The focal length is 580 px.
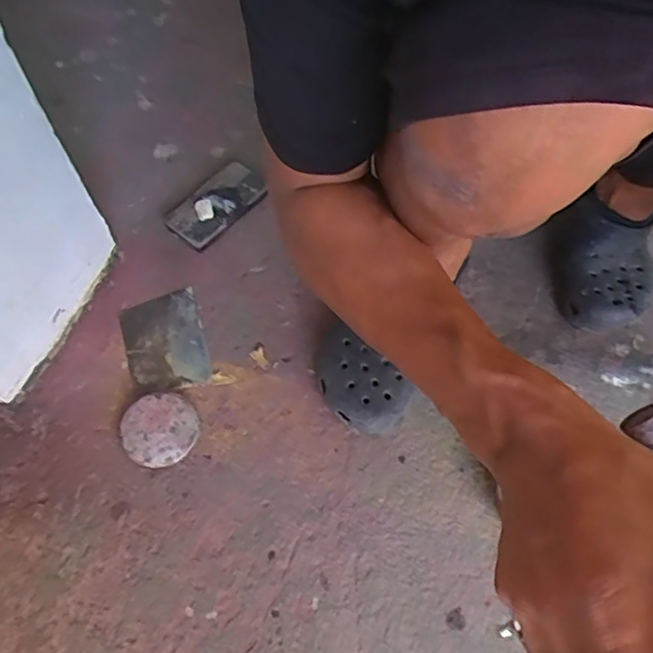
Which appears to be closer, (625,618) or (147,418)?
(625,618)

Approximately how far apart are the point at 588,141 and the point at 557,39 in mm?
40

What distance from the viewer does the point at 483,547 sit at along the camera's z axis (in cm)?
55.9

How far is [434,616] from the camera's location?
1.748ft

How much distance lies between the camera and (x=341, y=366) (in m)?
0.603

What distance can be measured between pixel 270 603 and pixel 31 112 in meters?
0.483

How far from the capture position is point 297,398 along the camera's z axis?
2.042 feet

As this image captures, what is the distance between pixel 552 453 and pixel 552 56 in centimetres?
16.5

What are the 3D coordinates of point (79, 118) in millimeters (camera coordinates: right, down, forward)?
(-350, -295, 822)

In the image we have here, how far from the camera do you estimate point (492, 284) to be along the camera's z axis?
2.272ft

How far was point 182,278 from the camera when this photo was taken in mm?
680

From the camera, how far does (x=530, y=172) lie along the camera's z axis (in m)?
0.230

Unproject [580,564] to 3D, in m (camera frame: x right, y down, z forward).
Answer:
(0.101, 0.094, 0.228)

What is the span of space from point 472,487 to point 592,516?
0.364 m

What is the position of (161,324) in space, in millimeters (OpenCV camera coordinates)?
(-185, -2, 648)

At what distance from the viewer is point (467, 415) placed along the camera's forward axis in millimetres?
304

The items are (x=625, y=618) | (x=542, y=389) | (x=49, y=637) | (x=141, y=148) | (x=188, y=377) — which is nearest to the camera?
(x=625, y=618)

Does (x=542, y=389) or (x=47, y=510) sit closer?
(x=542, y=389)

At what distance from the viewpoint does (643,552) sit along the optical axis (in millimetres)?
229

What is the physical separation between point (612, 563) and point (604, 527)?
0.045 feet

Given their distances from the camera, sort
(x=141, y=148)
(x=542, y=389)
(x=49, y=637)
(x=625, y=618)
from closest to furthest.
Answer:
(x=625, y=618)
(x=542, y=389)
(x=49, y=637)
(x=141, y=148)

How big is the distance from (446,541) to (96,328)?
438 millimetres
